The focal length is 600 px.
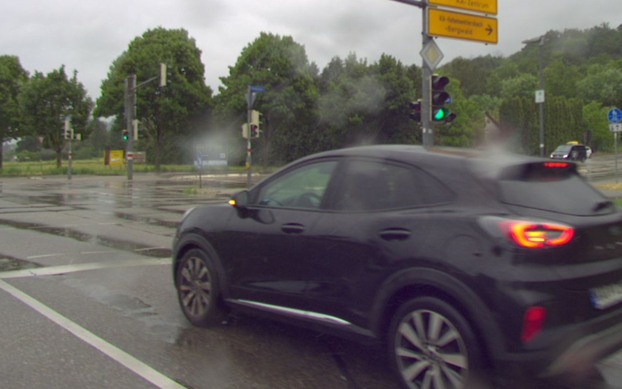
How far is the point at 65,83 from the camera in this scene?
2117 inches

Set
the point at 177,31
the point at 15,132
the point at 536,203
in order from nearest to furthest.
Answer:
the point at 536,203 → the point at 177,31 → the point at 15,132

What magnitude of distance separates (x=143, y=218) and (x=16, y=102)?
50449mm

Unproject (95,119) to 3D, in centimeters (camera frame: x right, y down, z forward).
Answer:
(-1782, -616, 5145)

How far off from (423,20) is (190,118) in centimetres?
4121

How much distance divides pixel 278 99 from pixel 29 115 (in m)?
22.7

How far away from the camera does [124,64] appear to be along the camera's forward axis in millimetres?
49969

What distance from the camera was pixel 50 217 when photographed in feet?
51.5

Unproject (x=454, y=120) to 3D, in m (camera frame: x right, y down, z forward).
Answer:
(15.71, -7.82, 63.89)

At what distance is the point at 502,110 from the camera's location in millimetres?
70466

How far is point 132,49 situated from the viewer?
50.9 meters

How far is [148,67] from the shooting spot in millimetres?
48595

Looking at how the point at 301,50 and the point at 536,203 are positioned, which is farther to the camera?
the point at 301,50

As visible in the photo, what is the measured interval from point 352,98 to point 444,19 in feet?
127

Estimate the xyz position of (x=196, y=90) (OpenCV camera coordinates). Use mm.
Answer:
(-9580, -8632, 51161)

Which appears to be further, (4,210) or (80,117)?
(80,117)

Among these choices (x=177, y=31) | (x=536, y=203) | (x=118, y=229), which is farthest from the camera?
(x=177, y=31)

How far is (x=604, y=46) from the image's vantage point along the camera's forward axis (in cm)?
2304

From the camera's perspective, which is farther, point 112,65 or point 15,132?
point 15,132

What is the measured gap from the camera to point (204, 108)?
52.4 m

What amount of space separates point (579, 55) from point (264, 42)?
30913 millimetres

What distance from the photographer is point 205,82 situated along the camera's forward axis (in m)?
55.2

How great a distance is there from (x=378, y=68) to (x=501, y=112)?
2326 centimetres
